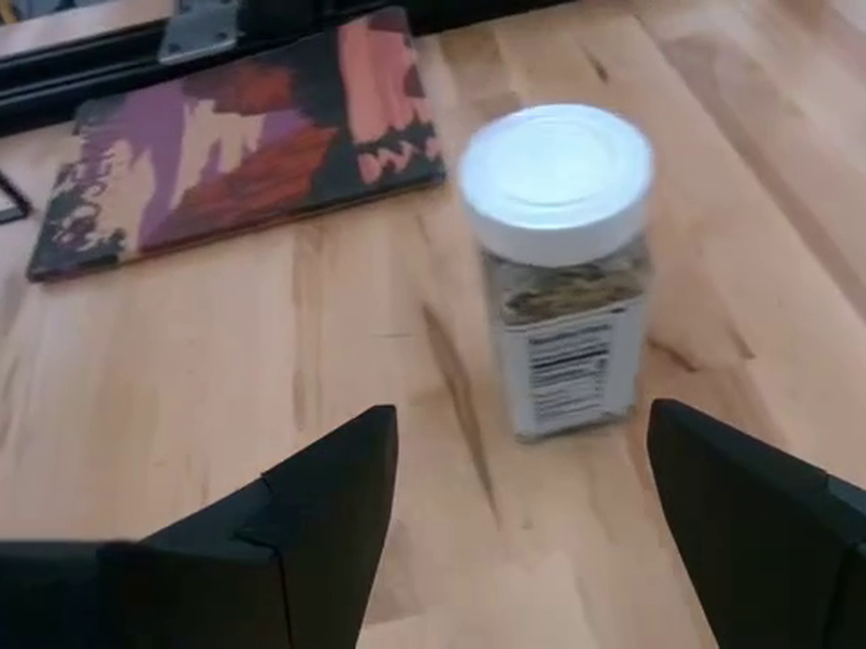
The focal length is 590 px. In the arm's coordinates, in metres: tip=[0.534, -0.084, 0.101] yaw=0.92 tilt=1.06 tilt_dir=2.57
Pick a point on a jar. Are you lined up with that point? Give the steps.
Jar: pixel (560, 271)
Spot straight below the gripper: (553, 586)
Gap right in the image ~ 0.010 m
Gap up in the image ~ 0.041 m
Image right, in the arm's axes = (cos(yaw), sin(yaw)) = (cos(0.92), sin(0.92)) = (0.606, 0.796)
Image up, in the arm's axes = (-sin(yaw), cos(yaw)) = (-0.796, 0.606)
Move = gap right * image right + gap up * image up = 0.010 * (0.606, 0.796) + 0.041 * (-0.796, 0.606) = (-0.027, 0.033) m
New position = tip + move = (0.534, -0.084) + (-0.027, 0.033) = (0.507, -0.051) m
Length of the move = sqrt((-0.027)**2 + 0.033**2) = 0.043 m
Lined up (within 0.02 m)? 0.043 >= 0.02, so no
